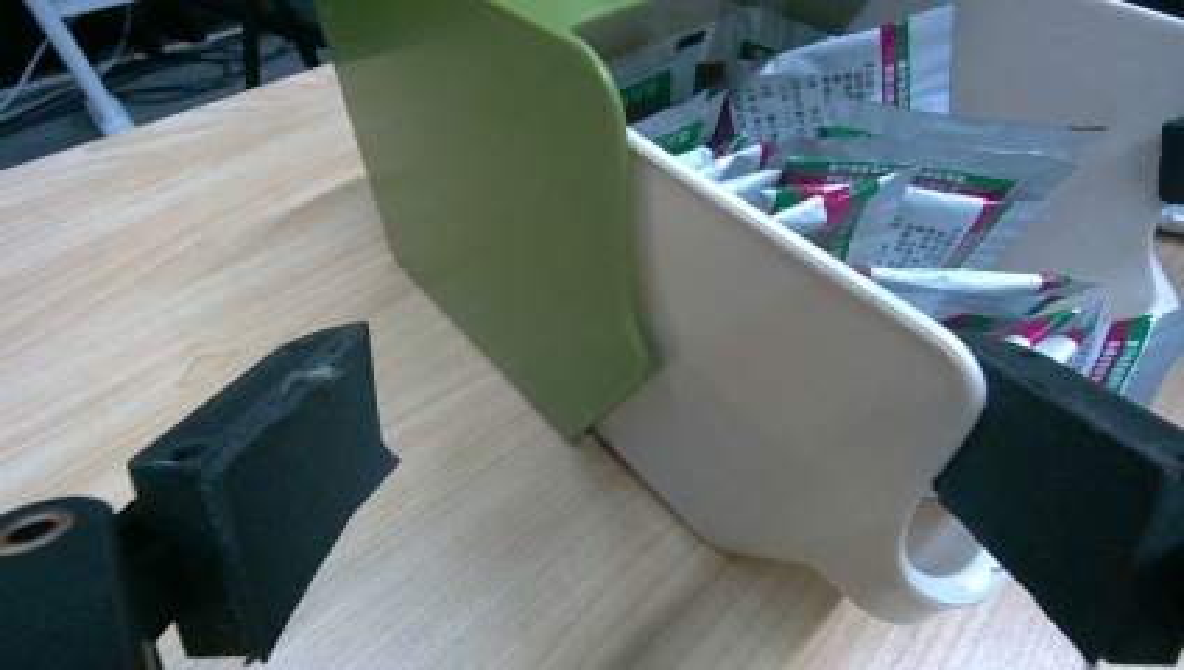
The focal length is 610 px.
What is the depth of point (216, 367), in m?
0.22
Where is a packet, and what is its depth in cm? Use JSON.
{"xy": [881, 62], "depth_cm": 17.3}
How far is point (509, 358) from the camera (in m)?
0.20
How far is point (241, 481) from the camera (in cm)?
6.2
